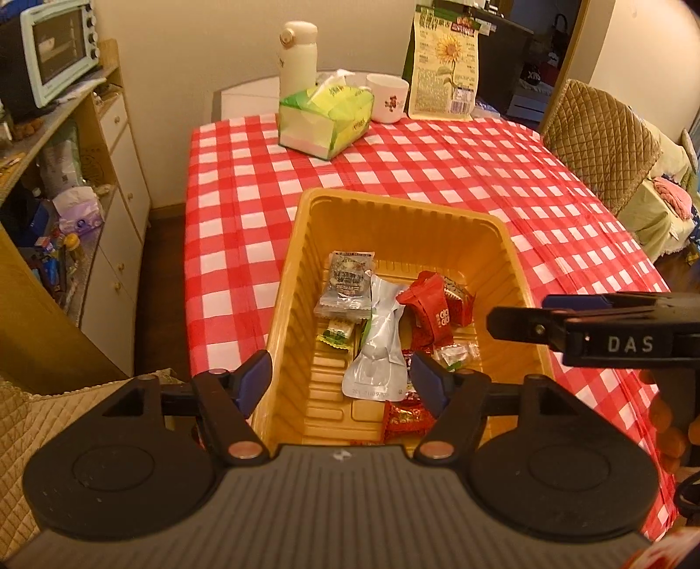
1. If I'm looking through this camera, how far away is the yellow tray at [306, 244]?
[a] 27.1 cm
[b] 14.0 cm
[a] 27.1 cm
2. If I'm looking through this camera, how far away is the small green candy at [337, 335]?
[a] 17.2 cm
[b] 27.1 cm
[b] 27.1 cm
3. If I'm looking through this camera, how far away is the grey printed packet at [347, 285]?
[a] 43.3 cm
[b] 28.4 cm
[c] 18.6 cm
[b] 28.4 cm
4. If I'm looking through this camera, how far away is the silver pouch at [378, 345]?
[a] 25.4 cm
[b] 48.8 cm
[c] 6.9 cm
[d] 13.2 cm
[a] 25.4 cm
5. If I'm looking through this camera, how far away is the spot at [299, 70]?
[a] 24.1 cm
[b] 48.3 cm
[b] 48.3 cm
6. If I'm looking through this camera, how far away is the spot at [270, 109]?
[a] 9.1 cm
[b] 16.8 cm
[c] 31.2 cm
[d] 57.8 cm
[d] 57.8 cm
